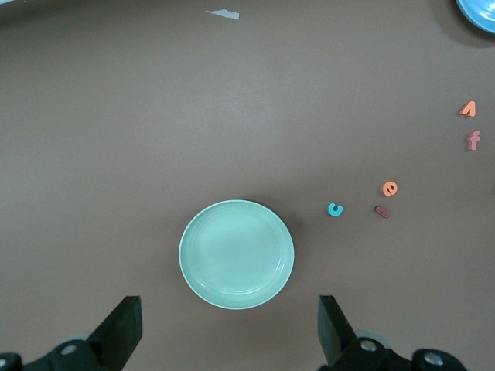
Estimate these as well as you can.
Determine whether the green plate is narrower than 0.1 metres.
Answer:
No.
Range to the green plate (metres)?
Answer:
It's roughly 0.533 metres from the lens.
